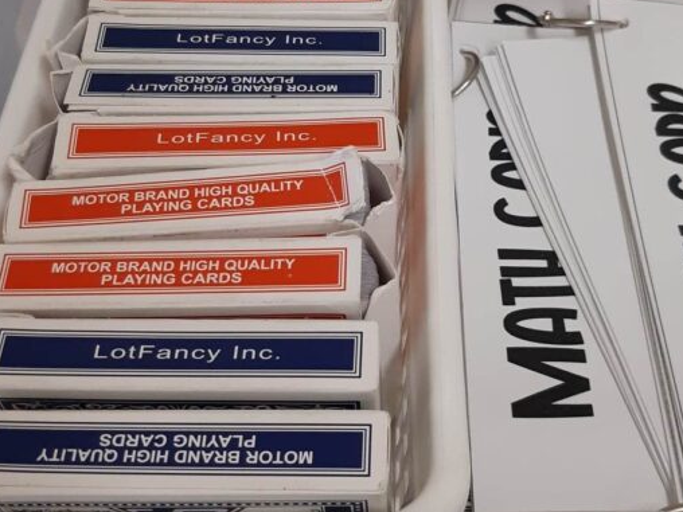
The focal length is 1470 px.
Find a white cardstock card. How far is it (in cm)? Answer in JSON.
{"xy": [531, 343], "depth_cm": 33.1}
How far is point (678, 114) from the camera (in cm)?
37.1
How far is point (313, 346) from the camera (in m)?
0.278
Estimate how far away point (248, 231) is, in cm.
29.5
